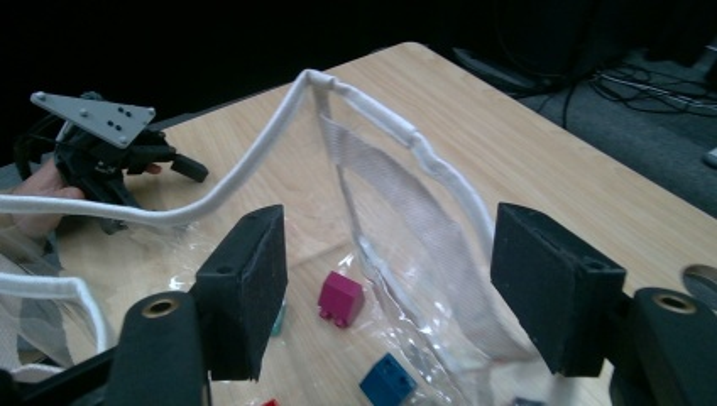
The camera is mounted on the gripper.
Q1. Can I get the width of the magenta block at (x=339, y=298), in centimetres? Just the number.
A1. 3.7

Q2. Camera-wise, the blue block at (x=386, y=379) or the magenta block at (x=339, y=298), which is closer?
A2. blue block

